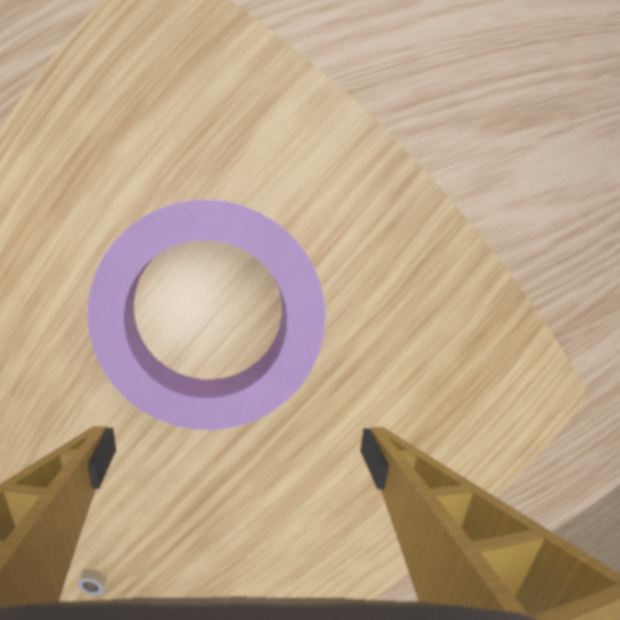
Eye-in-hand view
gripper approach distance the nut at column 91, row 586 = 11cm
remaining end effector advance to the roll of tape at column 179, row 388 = 9cm
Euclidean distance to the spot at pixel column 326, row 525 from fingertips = 19cm
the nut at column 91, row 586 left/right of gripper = Left
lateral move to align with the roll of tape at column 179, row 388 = Left 3cm
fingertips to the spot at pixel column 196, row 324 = 12cm
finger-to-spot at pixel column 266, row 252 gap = 10cm
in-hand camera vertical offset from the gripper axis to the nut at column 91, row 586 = Down 20cm
